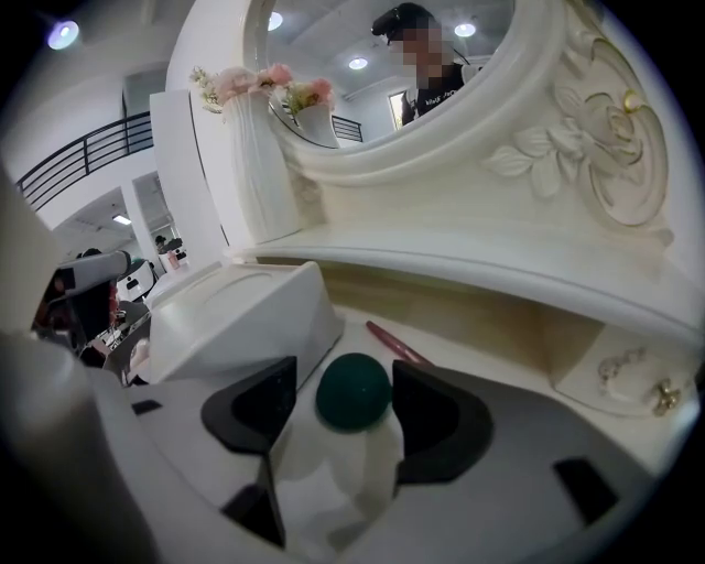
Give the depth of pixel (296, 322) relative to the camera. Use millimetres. 116 mm
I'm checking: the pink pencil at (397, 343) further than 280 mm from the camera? nope
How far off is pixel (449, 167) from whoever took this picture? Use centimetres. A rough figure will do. 13 cm
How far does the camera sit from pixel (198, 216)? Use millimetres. 722 mm
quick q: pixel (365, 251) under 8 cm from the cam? nope
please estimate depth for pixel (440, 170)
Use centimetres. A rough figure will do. 14 cm
